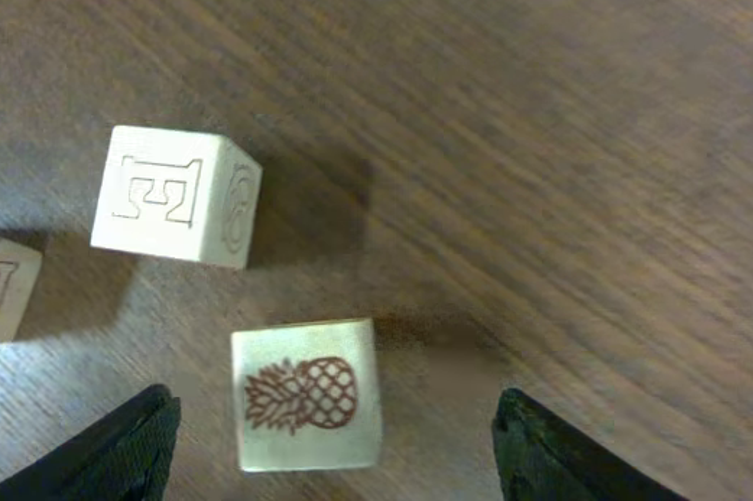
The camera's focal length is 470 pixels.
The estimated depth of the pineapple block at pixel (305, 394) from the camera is 99 mm.
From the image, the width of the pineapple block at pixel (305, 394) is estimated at 32 mm.
